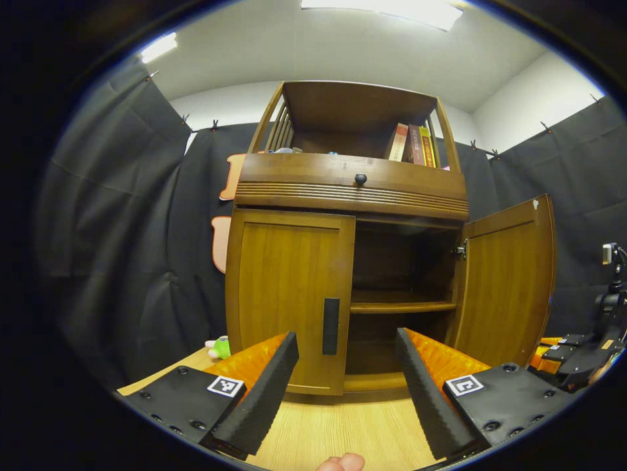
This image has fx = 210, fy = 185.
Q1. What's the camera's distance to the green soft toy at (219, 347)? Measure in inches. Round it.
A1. 25

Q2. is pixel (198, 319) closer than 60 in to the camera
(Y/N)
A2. Y.

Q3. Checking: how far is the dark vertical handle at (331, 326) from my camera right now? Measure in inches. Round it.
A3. 16

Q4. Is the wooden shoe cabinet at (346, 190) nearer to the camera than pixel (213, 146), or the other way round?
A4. wooden shoe cabinet at (346, 190)

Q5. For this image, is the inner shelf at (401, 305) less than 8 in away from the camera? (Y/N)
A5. N.

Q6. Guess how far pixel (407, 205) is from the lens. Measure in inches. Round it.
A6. 17

